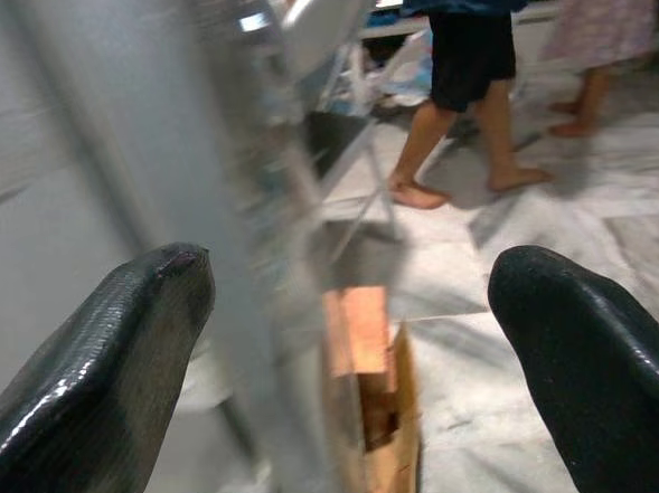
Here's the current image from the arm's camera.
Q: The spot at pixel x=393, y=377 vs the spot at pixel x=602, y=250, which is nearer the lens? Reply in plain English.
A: That's the spot at pixel x=393, y=377.
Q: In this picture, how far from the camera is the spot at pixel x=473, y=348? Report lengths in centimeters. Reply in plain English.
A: That's 98.6 cm.
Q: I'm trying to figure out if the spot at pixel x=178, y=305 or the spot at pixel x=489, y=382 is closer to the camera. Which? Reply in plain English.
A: Looks like the spot at pixel x=178, y=305.
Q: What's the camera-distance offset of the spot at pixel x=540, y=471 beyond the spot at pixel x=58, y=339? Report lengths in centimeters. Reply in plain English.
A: Just about 73.2 cm.
